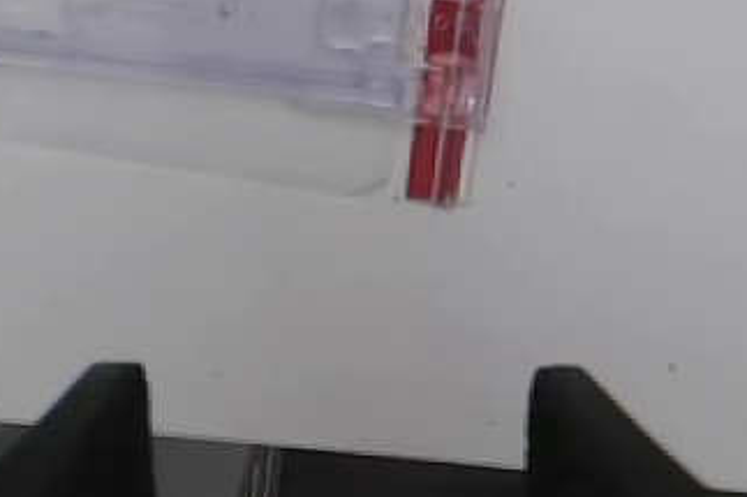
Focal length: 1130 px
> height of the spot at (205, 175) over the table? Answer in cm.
0.0
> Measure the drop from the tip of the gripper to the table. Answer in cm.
10.0
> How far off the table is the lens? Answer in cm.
20.6
